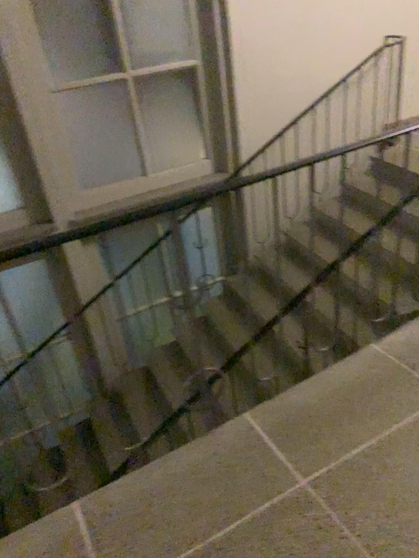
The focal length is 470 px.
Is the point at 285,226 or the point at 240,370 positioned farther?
the point at 285,226

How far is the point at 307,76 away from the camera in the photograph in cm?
429

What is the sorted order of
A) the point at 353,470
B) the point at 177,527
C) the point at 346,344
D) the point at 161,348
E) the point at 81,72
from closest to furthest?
1. the point at 177,527
2. the point at 353,470
3. the point at 346,344
4. the point at 81,72
5. the point at 161,348

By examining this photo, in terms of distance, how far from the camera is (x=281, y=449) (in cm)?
164

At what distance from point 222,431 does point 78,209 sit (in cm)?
274

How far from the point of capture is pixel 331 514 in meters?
1.42

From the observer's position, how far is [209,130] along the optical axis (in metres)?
4.21

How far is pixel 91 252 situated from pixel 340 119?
2.72 meters

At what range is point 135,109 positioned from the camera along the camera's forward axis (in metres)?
3.92

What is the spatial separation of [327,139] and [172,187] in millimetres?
1616

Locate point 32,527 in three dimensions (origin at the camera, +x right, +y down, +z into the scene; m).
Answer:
(-0.57, 0.83, 1.52)

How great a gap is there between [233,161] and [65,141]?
1.47m

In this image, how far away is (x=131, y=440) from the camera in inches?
150

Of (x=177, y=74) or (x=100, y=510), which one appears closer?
(x=100, y=510)

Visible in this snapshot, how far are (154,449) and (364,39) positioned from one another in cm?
409

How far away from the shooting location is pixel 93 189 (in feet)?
13.1

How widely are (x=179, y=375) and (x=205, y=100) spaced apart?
2.42 metres

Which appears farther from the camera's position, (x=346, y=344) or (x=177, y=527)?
(x=346, y=344)

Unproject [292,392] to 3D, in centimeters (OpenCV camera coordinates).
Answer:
(34, 48, 188)

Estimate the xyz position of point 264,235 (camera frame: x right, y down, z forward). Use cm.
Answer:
(55, -37, 457)

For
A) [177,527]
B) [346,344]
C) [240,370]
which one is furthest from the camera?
[346,344]

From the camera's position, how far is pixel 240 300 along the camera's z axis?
13.6 feet

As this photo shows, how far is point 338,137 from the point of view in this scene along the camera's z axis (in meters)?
4.62
